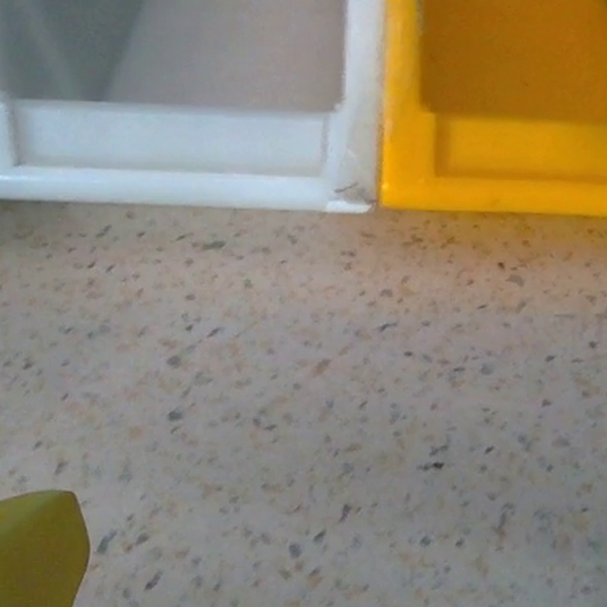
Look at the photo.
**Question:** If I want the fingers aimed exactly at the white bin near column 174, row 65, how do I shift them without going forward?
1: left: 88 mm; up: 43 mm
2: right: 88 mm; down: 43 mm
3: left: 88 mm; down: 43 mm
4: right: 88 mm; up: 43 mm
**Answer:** 1

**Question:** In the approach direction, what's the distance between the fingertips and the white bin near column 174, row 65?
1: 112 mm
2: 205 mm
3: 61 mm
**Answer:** 2

